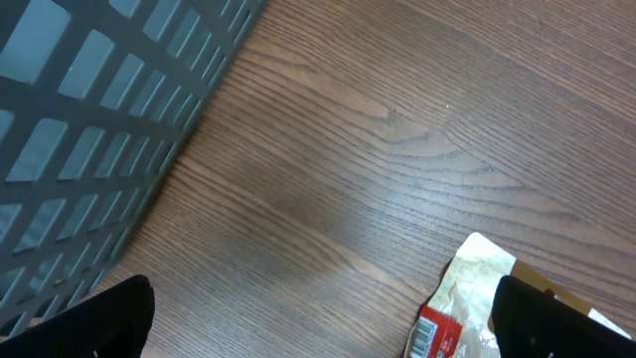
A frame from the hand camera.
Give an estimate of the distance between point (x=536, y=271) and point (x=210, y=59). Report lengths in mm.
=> about 310 millimetres
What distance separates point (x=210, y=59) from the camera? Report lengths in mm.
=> about 211 millimetres
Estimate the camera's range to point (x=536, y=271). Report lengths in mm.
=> about 276 millimetres
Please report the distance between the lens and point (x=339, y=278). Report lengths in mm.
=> about 280 millimetres
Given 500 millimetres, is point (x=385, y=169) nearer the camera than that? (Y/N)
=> Y
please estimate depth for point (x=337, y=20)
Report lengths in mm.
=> about 283 millimetres
